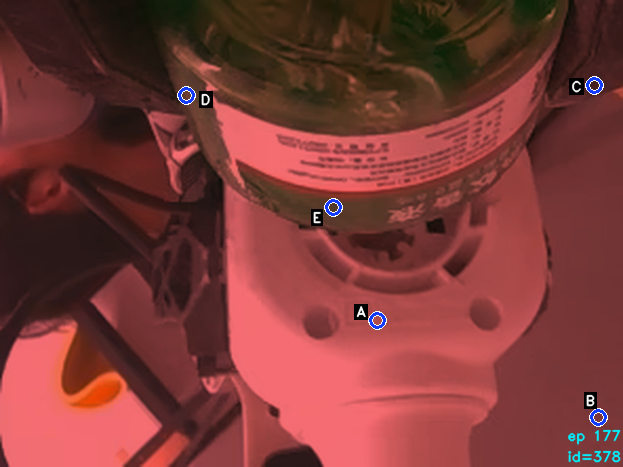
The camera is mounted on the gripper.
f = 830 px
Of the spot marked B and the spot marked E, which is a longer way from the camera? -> spot marked B
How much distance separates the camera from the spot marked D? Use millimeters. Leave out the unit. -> 87
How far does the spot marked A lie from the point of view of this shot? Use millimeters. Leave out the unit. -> 130
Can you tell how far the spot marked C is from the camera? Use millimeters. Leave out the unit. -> 88
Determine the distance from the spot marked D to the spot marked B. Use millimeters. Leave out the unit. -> 641
